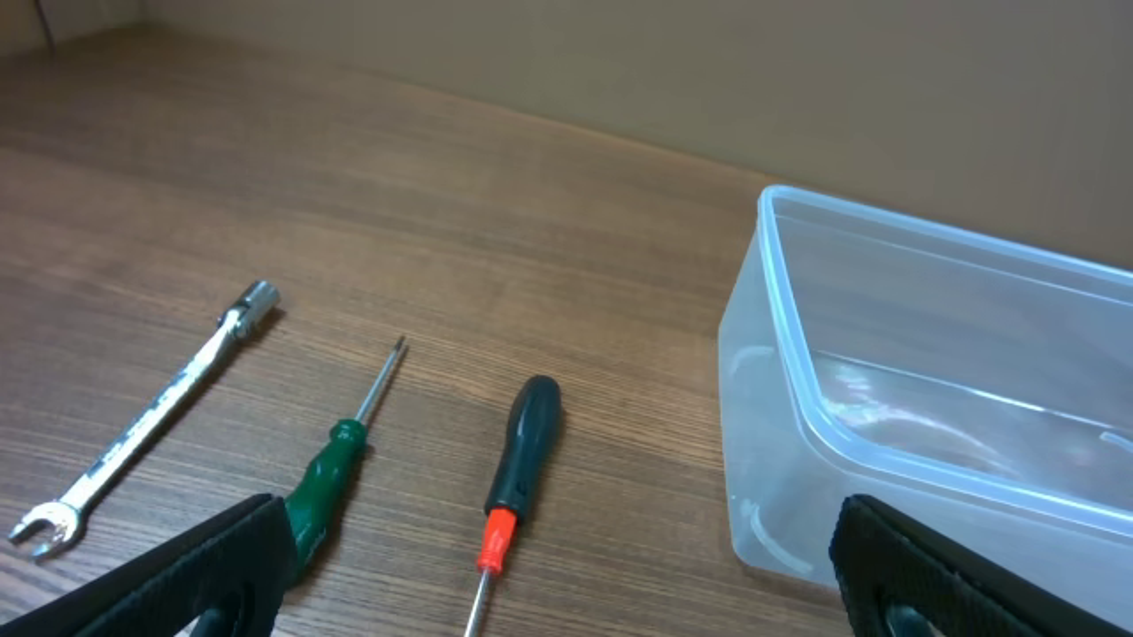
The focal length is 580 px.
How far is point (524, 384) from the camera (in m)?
0.28
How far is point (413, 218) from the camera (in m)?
0.40
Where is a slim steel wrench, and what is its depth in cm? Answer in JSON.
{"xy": [61, 514], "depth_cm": 20.5}
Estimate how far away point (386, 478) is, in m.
0.24
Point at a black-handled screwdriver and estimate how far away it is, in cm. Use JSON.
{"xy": [537, 407], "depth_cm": 27.0}
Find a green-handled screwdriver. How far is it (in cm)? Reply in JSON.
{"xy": [312, 501], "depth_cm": 21.8}
